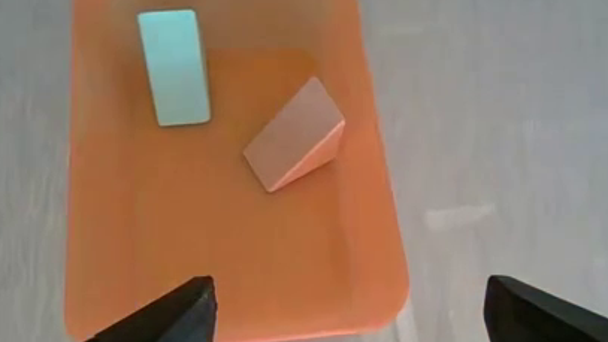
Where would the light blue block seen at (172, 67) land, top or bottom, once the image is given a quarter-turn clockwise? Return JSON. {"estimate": "top"}
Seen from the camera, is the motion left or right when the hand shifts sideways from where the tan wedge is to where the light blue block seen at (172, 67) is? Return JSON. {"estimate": "left"}
